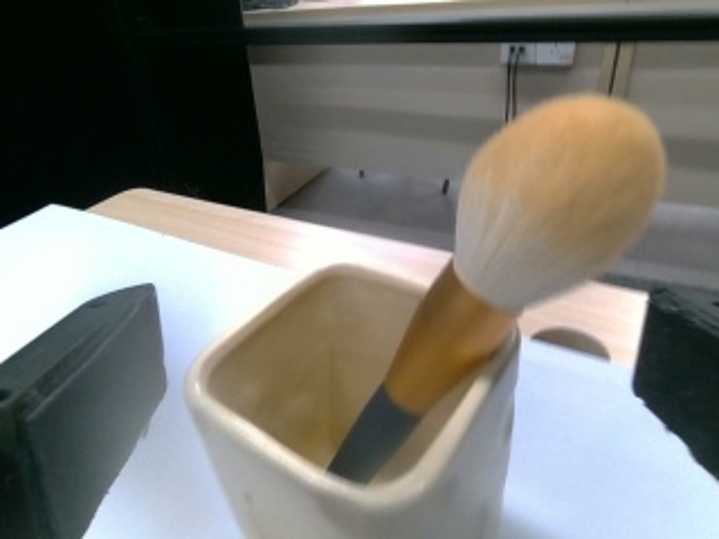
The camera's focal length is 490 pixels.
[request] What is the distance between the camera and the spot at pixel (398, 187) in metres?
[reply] Its depth is about 2.04m.
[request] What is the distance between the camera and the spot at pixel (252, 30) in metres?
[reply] Its depth is about 1.13m.
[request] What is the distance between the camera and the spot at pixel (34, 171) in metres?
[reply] Its depth is about 1.24m.
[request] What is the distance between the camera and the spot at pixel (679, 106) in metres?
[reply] Its depth is about 1.11m.
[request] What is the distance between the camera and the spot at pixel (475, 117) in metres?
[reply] Its depth is about 1.34m.
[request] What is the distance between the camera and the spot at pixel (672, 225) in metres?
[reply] Its depth is about 1.39m.
